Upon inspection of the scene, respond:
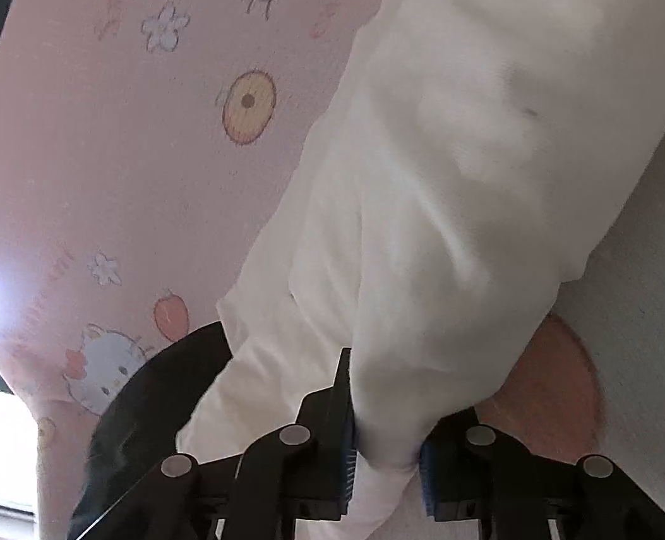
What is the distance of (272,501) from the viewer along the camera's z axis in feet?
0.224

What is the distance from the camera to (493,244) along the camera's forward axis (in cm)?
8.3

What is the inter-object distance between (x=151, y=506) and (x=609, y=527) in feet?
0.309

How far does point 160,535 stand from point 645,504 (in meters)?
0.099

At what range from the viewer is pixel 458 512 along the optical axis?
0.073 metres

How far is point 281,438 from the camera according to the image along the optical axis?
0.297 ft

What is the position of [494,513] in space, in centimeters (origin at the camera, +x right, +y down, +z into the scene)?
(2.9, 4.8, 6.0)

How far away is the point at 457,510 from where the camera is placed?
0.073 m

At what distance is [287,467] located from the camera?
8.2 cm

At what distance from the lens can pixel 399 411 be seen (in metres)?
0.095

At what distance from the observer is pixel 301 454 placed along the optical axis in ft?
0.281

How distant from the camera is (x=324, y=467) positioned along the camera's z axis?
0.084 metres

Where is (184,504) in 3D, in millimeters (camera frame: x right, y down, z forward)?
(-34, 51, 69)

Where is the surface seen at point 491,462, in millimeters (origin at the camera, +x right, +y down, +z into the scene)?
(34, 44, 75)
